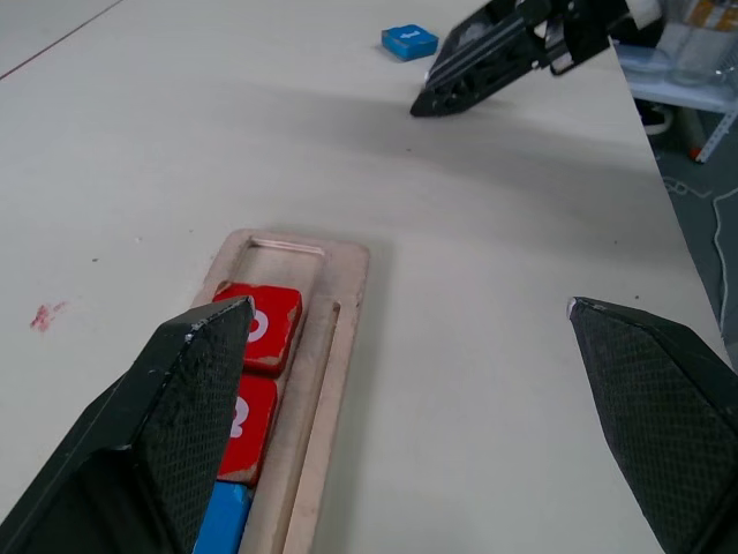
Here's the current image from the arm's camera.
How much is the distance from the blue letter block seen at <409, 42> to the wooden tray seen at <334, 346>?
about 9.2 inches

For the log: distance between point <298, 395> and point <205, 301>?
about 1.9 inches

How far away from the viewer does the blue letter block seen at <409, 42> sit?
about 11.8 inches

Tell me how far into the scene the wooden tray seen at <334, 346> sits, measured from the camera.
about 6.1 inches

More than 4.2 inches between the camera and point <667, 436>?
no

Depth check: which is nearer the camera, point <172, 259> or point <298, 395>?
point <298, 395>

